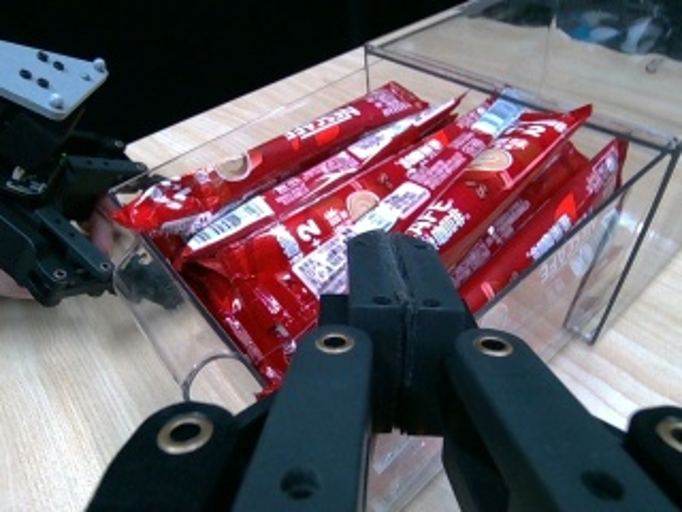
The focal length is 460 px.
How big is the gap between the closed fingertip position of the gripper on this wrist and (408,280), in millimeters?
22

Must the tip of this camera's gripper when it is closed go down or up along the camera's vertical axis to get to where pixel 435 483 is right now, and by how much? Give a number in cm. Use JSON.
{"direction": "down", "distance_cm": 8.5}

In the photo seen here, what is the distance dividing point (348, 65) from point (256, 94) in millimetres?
109

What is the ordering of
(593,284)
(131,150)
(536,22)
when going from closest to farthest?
(593,284) → (536,22) → (131,150)

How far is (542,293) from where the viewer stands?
0.500ft

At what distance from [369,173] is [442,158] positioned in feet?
0.087

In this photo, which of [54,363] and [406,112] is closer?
[406,112]

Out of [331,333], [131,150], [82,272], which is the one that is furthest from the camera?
[131,150]

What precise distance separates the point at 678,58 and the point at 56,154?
0.361m

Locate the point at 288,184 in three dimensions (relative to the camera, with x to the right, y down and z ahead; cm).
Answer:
(-2.0, -2.8, 18.3)

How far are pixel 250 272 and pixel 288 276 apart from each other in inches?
0.57

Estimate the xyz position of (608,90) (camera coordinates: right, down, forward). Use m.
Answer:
(0.191, -0.118, 0.325)

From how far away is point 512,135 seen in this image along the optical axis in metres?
0.171

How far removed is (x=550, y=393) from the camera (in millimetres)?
61

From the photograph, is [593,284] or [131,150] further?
[131,150]

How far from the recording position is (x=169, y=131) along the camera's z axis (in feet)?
1.410

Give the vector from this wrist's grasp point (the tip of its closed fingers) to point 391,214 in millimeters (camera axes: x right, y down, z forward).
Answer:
(5, -19, 33)

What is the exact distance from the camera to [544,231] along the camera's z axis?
0.481 ft

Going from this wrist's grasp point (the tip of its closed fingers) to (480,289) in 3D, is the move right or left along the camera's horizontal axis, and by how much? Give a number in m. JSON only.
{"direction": "right", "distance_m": 0.029}

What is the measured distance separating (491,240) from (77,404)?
0.213 m

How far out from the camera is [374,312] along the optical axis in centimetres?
8.0

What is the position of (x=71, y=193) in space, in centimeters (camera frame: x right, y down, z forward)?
(-14.0, -3.3, 24.2)

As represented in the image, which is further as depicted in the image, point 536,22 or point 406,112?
point 536,22

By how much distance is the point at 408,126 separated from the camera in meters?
0.199

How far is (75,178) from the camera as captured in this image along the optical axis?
0.791 feet

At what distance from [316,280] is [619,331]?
0.177m

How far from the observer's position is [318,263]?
0.432ft
